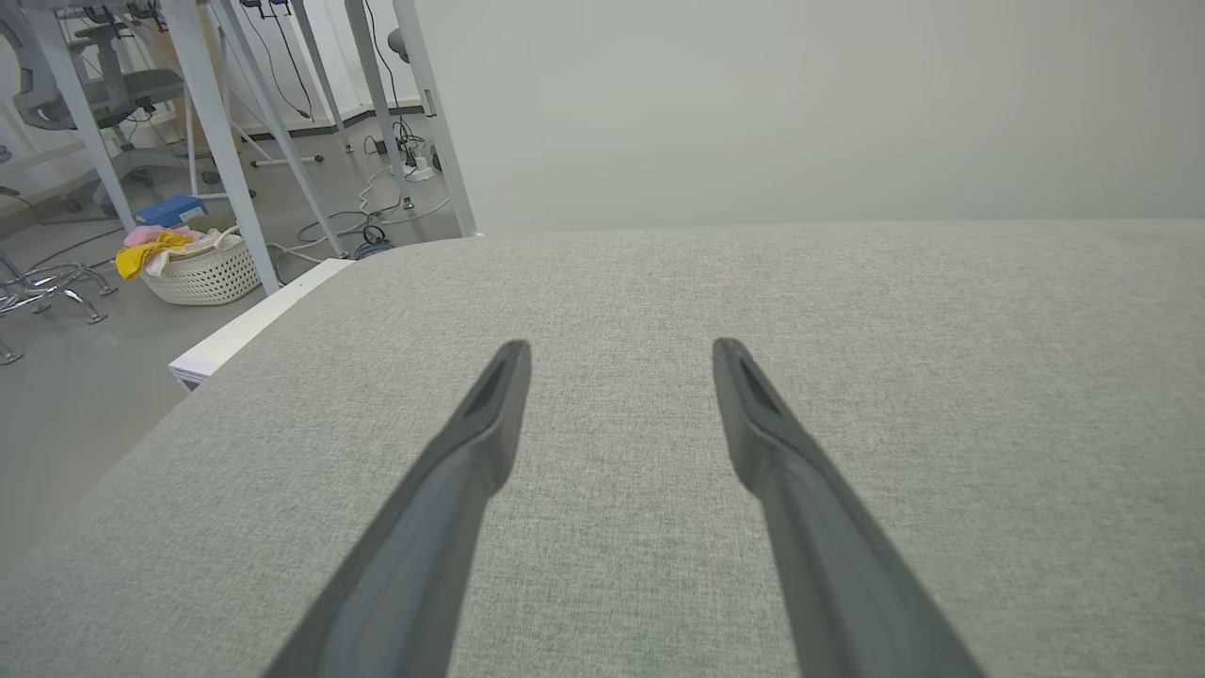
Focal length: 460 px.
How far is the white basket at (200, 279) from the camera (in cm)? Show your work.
Physical span ~ 13.3 cm
Edges: (190, 253), (211, 304)
Span in pixels = sqrt((211 - 190)**2 + (304 - 253)**2) = 55 px
Distance = focal length * physical span / span in pixels = 460 * 13.3 / 55 = 111.2 cm
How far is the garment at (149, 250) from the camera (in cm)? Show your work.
Physical span ~ 16.7 cm
Edges: (118, 269), (180, 233)
Span in pixels = sqrt((180 - 118)**2 + (269 - 233)**2) = 72 px
Distance = focal length * physical span / span in pixels = 460 * 16.7 / 72 = 106.7 cm
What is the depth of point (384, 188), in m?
1.77
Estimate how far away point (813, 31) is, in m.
0.50
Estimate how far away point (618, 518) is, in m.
0.19
